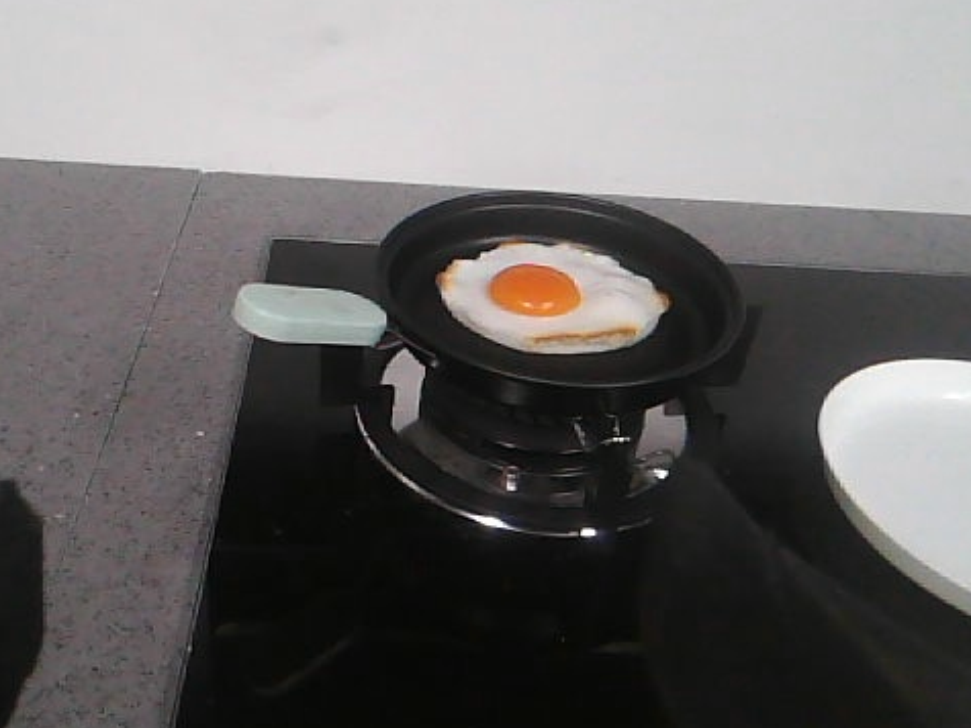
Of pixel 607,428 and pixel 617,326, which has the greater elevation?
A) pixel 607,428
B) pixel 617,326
B) pixel 617,326
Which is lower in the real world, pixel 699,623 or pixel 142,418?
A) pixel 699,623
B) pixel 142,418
B) pixel 142,418
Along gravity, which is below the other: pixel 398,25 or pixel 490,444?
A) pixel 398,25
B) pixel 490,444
B) pixel 490,444
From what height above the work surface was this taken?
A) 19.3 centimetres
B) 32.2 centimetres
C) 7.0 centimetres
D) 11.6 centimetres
B) 32.2 centimetres
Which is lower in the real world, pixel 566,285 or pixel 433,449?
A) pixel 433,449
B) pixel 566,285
A) pixel 433,449
